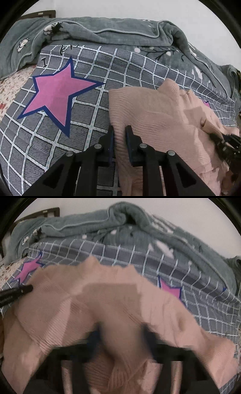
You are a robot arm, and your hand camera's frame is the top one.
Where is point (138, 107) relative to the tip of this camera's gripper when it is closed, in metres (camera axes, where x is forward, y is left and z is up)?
(0.015, -0.032, 0.031)

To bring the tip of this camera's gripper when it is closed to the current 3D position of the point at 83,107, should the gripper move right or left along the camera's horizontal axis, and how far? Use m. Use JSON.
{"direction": "left", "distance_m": 0.056}

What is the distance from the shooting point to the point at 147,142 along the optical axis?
0.112m

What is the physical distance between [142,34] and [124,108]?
261mm

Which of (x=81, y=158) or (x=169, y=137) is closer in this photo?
(x=81, y=158)

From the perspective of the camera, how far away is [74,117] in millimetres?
124

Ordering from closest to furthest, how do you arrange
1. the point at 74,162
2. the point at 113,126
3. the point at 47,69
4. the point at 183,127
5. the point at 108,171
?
the point at 74,162, the point at 108,171, the point at 113,126, the point at 183,127, the point at 47,69

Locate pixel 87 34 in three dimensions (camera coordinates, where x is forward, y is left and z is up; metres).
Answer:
(0.200, 0.092, 0.202)

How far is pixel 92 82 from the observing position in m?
0.176

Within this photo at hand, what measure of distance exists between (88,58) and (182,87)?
0.979 ft

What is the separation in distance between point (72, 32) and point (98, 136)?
0.284 meters

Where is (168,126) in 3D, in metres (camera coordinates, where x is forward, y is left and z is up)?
(0.134, -0.081, -0.036)

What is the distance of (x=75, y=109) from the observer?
0.133m

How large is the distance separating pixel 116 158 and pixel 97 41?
0.281 metres

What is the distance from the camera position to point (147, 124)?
13.0 cm

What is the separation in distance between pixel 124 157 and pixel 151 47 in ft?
1.015

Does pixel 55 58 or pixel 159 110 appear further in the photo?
pixel 55 58

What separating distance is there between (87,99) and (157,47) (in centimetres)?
27.5

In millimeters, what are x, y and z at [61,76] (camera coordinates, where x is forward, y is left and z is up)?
(170, 126, 63)

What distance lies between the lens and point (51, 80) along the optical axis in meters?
0.157

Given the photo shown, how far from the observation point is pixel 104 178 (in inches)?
3.15

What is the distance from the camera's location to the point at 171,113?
6.14 inches

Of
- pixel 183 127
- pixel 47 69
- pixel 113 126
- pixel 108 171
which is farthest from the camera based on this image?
pixel 47 69

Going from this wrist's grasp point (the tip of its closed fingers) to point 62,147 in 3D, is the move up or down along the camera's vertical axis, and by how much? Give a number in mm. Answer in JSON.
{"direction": "down", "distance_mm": 18}

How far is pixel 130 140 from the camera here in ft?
0.291

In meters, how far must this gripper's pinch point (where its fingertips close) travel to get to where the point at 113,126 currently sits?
0.019

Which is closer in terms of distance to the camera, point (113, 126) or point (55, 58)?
point (113, 126)
